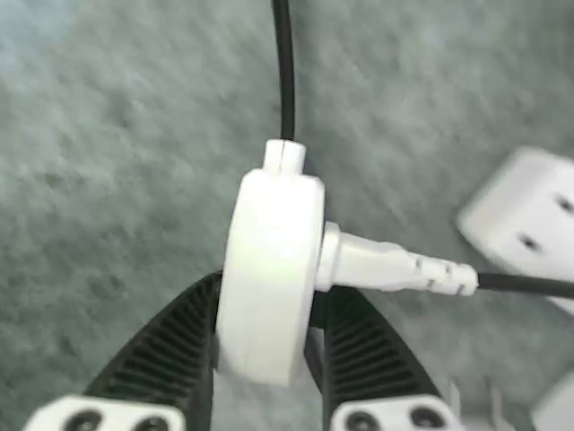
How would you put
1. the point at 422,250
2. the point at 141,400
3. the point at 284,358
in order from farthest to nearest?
the point at 422,250 → the point at 284,358 → the point at 141,400

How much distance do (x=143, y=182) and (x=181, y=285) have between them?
0.109 feet

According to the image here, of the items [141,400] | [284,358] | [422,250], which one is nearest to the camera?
[141,400]

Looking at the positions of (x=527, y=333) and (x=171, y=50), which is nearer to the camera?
(x=171, y=50)

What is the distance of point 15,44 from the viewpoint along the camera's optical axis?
105 millimetres

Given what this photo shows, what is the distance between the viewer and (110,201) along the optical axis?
0.384 ft

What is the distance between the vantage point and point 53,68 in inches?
4.19

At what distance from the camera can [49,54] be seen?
0.105 m

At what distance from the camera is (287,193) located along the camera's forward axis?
0.310 ft

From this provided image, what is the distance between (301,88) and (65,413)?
0.288 ft

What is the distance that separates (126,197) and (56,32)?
0.150 feet

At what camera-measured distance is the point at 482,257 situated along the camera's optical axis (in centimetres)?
12.2

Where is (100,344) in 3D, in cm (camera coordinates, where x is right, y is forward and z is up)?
(-6.3, 13.1, -4.1)

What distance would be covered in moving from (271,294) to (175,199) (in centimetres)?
4.3

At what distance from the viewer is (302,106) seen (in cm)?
10.9

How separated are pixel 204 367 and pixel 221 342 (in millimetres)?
11

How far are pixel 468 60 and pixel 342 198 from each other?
0.160 ft

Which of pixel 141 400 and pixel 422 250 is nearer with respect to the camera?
pixel 141 400

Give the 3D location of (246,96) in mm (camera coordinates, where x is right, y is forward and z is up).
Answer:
(-13, 108, 32)

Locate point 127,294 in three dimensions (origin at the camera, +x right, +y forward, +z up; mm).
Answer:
(-52, 126, -24)

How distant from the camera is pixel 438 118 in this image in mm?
110

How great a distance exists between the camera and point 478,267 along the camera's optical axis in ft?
0.403
